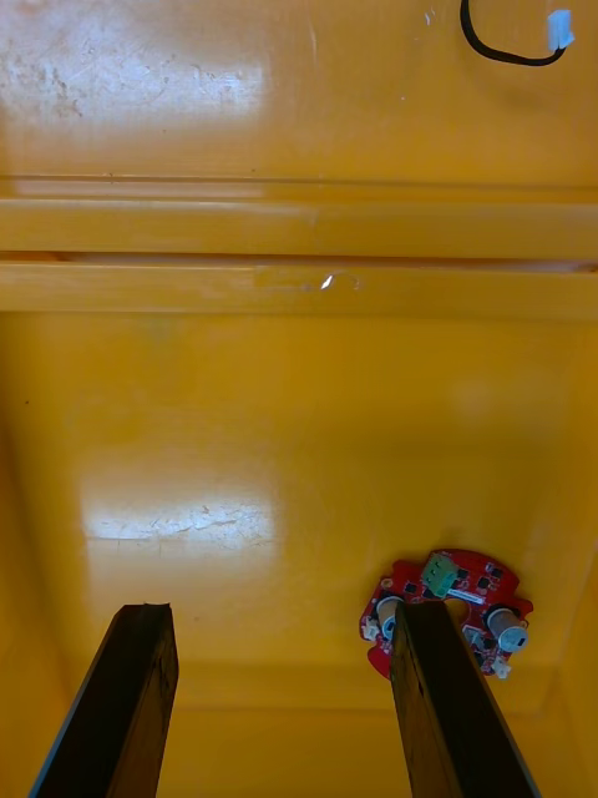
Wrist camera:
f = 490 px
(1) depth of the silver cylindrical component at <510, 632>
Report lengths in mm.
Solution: 250 mm.
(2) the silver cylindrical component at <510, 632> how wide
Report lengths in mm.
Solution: 16 mm.
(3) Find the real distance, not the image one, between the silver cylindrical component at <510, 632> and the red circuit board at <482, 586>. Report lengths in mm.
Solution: 25 mm.
